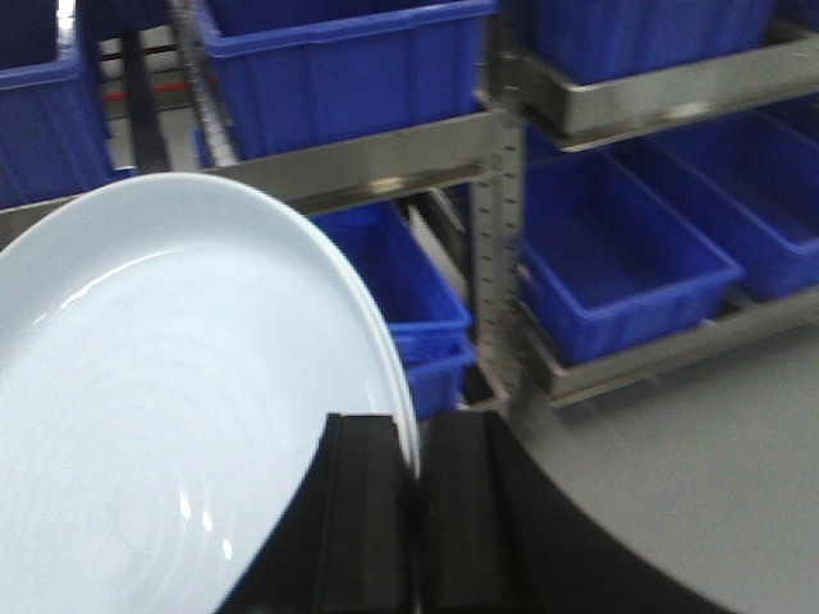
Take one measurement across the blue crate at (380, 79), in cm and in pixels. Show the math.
Physical size ≈ 31.0 cm
Edges: (219, 79), (474, 79)
Size in the image = 474 - 219 = 255 px
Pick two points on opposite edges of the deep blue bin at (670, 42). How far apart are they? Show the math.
Physical size ≈ 32.5 cm
Edges: (534, 42), (759, 42)
Size in the image = 759 - 534 = 225 px
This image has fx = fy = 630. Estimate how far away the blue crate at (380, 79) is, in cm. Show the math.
Depth = focal length × physical size / size in the image = 630 × 31.0 / 255 = 76.6 cm
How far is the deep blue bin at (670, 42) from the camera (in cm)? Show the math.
Depth = focal length × physical size / size in the image = 630 × 32.5 / 225 = 91.0 cm
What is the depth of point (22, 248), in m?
0.199
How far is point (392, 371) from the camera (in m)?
0.135
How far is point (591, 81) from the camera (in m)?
0.983
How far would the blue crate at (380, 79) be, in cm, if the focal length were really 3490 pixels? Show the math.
Depth = focal length × physical size / size in the image = 3490 × 31.0 / 255 = 424.3 cm
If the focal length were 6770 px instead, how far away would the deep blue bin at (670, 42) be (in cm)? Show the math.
Depth = focal length × physical size / size in the image = 6770 × 32.5 / 225 = 977.9 cm
